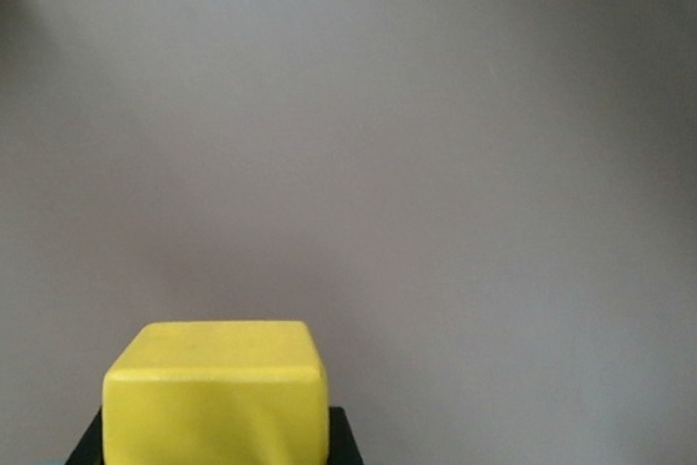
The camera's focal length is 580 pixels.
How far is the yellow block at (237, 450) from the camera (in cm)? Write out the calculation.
Real span ≈ 5.1 cm
Edges: (104, 452), (326, 450)
Span in the image = sqrt((326 - 104)^2 + (452 - 450)^2) = 222 px
Depth = focal length * real span / span in the image = 580 * 5.1 / 222 = 13.3 cm
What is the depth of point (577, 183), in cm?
43.6
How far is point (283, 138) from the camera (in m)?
0.444
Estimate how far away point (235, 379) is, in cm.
13.3
